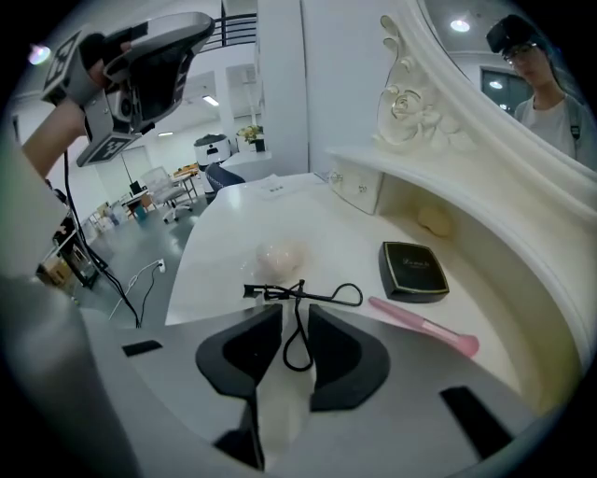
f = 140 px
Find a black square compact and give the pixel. (412, 272)
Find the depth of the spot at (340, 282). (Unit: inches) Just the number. 5.2
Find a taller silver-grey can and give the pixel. not found
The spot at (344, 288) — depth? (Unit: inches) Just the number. 5.0
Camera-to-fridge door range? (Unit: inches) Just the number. not in this picture
